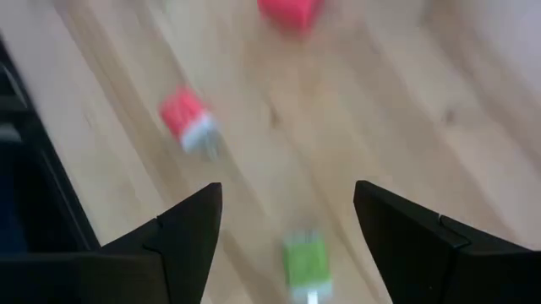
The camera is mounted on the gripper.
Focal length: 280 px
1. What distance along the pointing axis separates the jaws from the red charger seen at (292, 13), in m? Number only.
0.107
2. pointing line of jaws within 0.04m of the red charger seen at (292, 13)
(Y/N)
N
